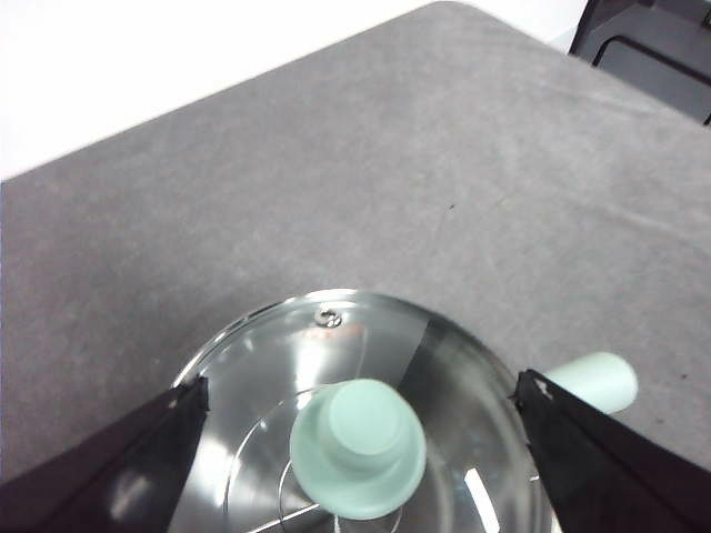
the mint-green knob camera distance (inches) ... 6
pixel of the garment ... Not visible.
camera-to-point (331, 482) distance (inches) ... 7
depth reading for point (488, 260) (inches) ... 18
